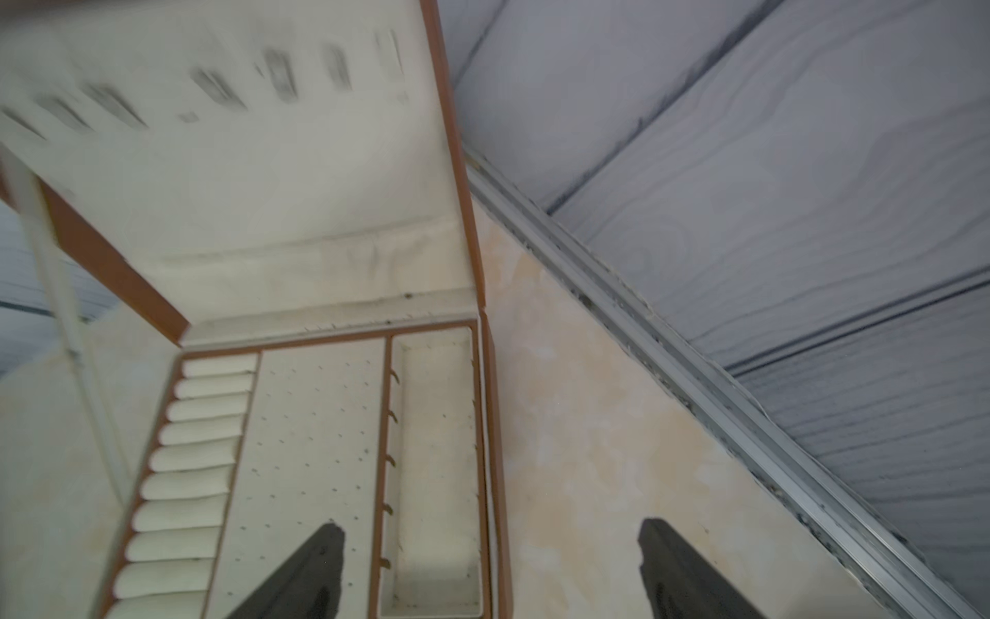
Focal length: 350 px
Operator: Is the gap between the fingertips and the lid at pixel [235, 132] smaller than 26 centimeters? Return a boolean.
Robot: True
